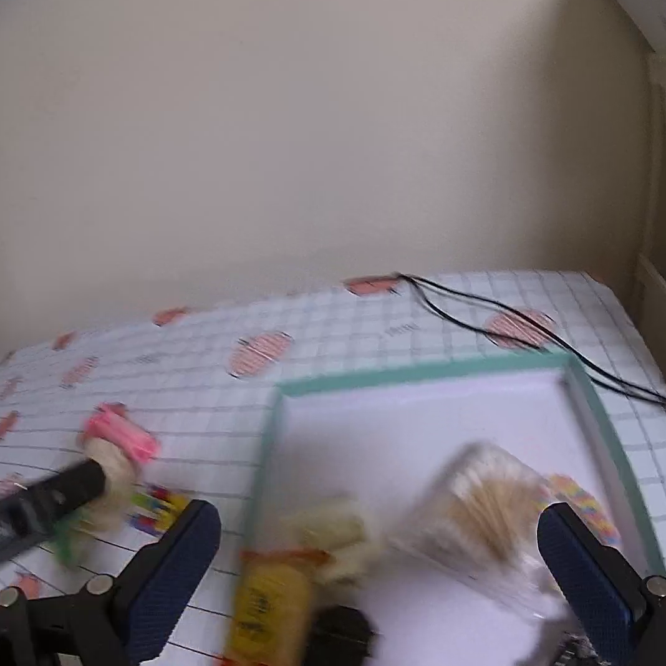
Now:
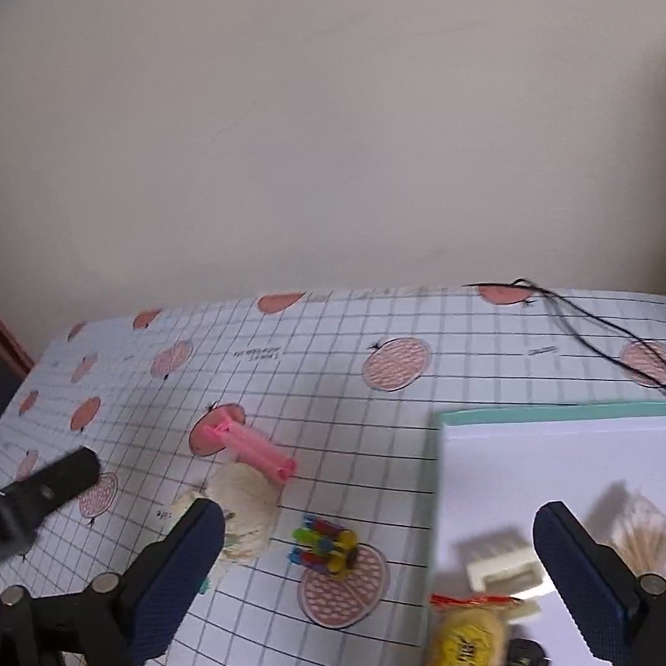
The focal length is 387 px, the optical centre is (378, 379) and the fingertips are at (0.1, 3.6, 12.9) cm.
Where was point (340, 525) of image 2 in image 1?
[181, 497]
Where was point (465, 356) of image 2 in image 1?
[323, 341]
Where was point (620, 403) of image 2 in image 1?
[477, 361]
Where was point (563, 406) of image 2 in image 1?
[412, 369]
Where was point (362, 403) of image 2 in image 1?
[222, 390]
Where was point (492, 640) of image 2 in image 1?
[290, 596]
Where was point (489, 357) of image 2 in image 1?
[347, 339]
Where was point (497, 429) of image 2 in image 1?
[341, 397]
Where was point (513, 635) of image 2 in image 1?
[325, 597]
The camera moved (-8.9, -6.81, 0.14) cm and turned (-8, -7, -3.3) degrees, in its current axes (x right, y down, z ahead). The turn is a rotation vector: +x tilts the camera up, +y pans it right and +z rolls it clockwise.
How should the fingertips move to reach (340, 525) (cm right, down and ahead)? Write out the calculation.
Same point in image 1: (181, 497)
Lens distortion: too large to triangulate
Estimated depth ≈ 27.8 cm
Right of the camera ≈ -2.9 cm
Down from the camera ≈ 11.1 cm
Offset = (right, down, depth) − fingertips = (-2.9, 11.1, 27.8) − (0.1, 3.6, 12.9) = (-3.0, 7.5, 14.9) cm
Between the fingers? no
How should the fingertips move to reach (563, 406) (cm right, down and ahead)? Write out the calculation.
Same point in image 1: (412, 369)
Lens distortion: too large to triangulate
Estimated depth ≈ 30.5 cm
Right of the camera ≈ 15.9 cm
Down from the camera ≈ 2.3 cm
Offset = (right, down, depth) − fingertips = (15.9, 2.3, 30.5) − (0.1, 3.6, 12.9) = (15.8, -1.3, 17.6) cm
Between the fingers? no
